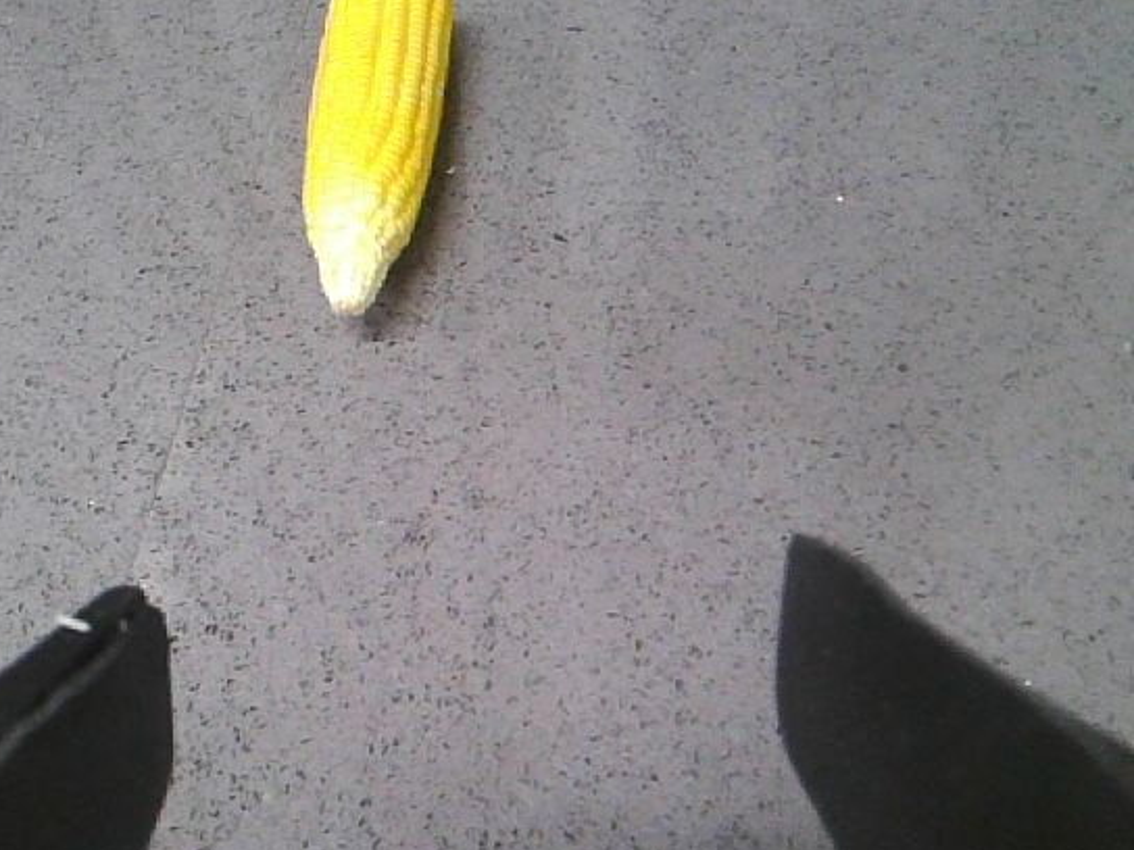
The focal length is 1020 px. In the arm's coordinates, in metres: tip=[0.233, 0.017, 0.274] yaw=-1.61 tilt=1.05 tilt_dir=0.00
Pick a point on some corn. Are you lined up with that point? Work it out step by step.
Corn: at (378, 123)
Where the gripper would land if lowered vertically: below the image
Offset right in the image ≈ -0.040 m
Offset up in the image ≈ 0.250 m
Image right, in the arm's axes = (cos(yaw), sin(yaw)) = (cos(-1.61), sin(-1.61)) = (-0.039, -0.999)
Image up, in the arm's axes = (-sin(yaw), cos(yaw)) = (0.999, -0.039)
Move = offset right × image right + offset up × image up = -0.040 × (-0.039, -0.999) + 0.250 × (0.999, -0.039) = (0.251, 0.030) m
Goal = tip + move = (0.233, 0.017) + (0.251, 0.030) = (0.484, 0.047) m
Length of the move = √(0.251² + 0.030²) = 0.253 m
Lined up (within 0.02 m)? 0.253 ≥ 0.02, so no
